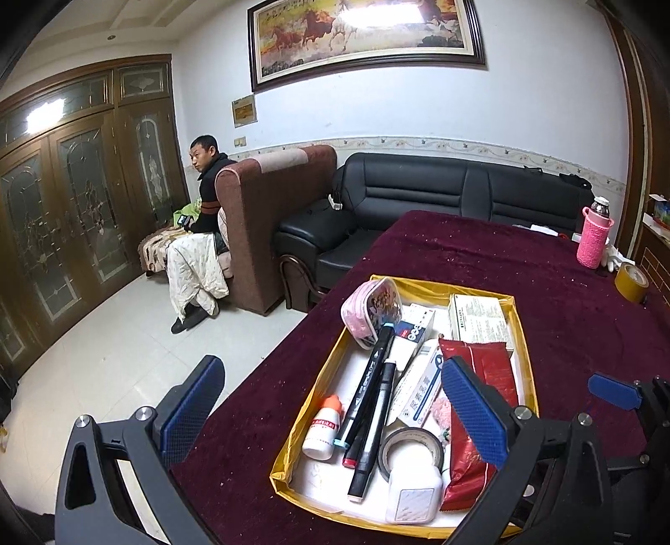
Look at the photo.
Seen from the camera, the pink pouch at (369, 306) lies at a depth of 28.1 centimetres.
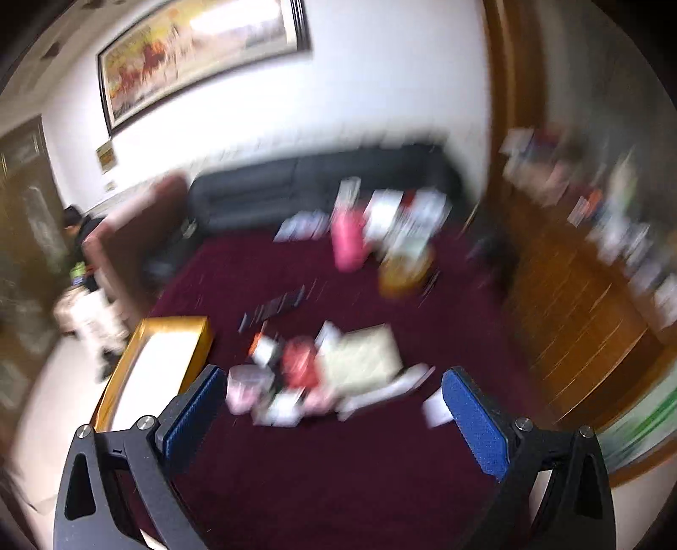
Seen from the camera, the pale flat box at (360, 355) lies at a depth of 42.7 centimetres.
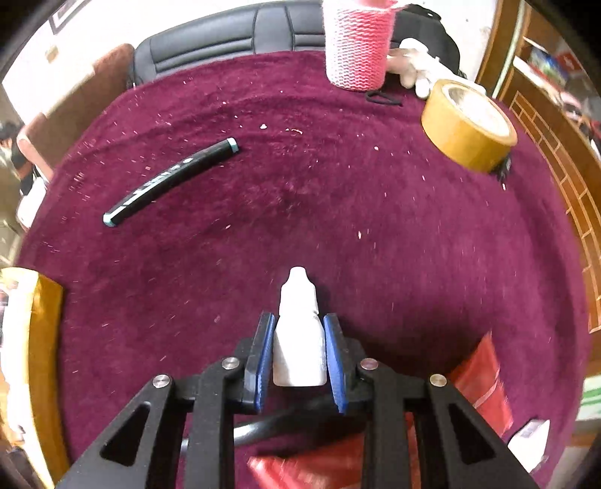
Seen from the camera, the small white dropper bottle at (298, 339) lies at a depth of 10.4 centimetres.
